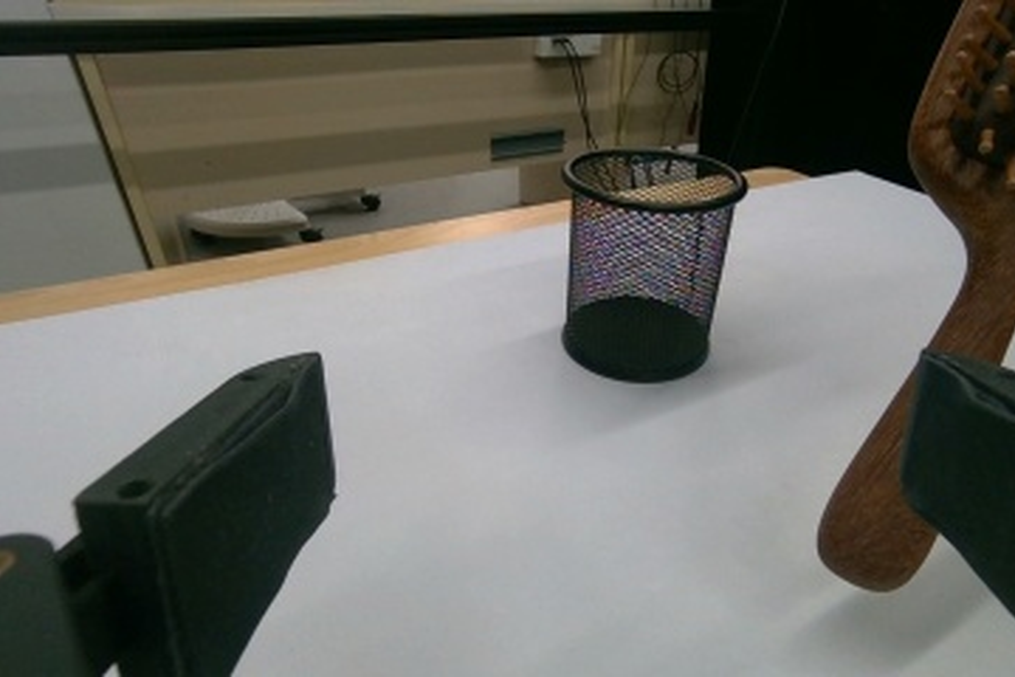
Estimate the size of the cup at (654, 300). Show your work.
Real span ≈ 12.7 cm
Edges: (654, 150), (654, 382)
Apparent span = 382 − 150 = 232 px
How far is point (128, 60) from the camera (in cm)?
112.8
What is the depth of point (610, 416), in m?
0.296
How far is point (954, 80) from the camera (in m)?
0.163
